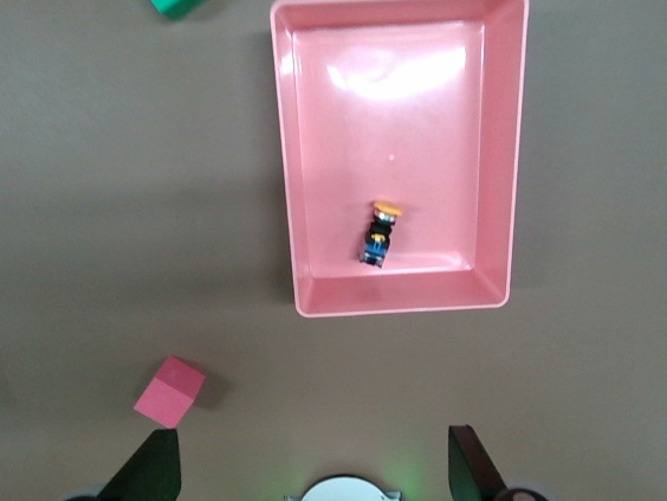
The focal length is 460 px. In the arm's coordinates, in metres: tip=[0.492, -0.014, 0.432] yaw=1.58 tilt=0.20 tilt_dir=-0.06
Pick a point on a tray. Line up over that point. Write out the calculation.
Tray: at (285, 158)
Where the gripper would land: (336, 204)
Offset right in the image ≈ -0.048 m
Offset up in the image ≈ 0.066 m
Image right, in the arm's axes = (cos(yaw), sin(yaw)) = (cos(1.58), sin(1.58)) = (-0.009, 1.000)
Image up, in the arm's axes = (-sin(yaw), cos(yaw)) = (-1.000, -0.009)
Move = offset right * image right + offset up * image up = -0.048 * (-0.009, 1.000) + 0.066 * (-1.000, -0.009) = (-0.066, -0.049) m
Target = tip + move = (0.492, -0.014) + (-0.066, -0.049) = (0.426, -0.063) m
Length of the move = sqrt((-0.066)^2 + (-0.049)^2) = 0.082 m
Lined up before moving (within 0.02 m)? 0.082 >= 0.02, so no
